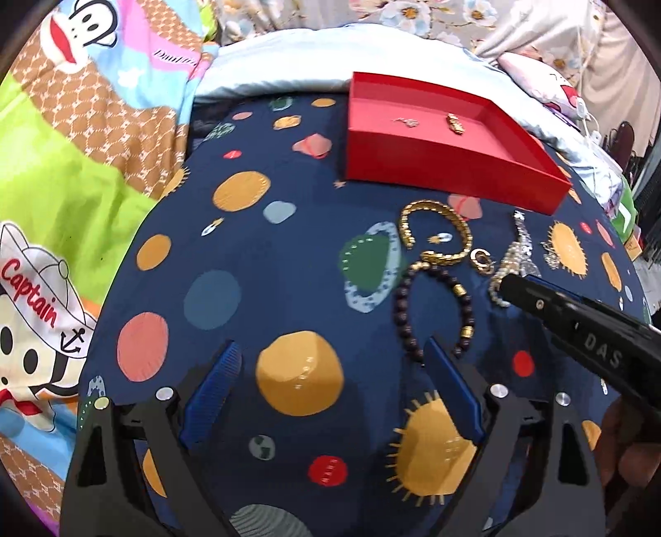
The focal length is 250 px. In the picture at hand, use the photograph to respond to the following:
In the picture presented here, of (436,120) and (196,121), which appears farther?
(196,121)

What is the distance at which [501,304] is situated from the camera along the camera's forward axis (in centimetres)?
15.0

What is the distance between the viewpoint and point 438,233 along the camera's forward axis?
0.606 ft

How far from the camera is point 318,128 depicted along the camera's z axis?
276mm

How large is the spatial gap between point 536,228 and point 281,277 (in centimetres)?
24.9

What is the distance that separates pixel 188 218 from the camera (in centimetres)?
19.1

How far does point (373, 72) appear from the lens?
346 mm

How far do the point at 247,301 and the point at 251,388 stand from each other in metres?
0.054

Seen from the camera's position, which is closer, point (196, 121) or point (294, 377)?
point (294, 377)

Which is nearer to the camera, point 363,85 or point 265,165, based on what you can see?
point 265,165

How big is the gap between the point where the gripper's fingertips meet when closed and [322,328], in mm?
13

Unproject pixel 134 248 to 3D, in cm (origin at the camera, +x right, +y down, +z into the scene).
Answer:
(-17.0, -1.8, 17.3)

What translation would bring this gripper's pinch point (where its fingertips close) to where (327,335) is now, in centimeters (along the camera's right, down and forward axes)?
(-0.1, 0.3, 1.0)

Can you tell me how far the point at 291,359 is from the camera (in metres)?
0.132

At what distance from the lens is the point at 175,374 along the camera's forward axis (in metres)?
0.121

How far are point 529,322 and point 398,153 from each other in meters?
0.167

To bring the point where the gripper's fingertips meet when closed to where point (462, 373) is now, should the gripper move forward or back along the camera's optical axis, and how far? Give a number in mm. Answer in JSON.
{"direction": "back", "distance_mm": 52}

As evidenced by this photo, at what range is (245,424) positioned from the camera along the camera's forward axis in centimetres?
11.0

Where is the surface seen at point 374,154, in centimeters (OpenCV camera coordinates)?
(3.5, -9.1, 18.6)

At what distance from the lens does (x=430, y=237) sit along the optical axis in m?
0.181

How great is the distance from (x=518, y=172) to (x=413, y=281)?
0.495 ft

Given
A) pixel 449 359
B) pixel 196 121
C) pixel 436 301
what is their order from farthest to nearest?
pixel 196 121 → pixel 436 301 → pixel 449 359

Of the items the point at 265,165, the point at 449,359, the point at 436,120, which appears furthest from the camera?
the point at 436,120

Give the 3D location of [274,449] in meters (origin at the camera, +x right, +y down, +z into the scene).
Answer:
(-0.028, 0.092, 0.103)

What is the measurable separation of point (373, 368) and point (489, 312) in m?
0.092

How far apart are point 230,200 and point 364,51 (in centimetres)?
61.8

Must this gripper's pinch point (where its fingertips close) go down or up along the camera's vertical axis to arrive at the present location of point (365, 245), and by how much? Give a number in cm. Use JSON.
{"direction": "up", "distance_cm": 5.1}
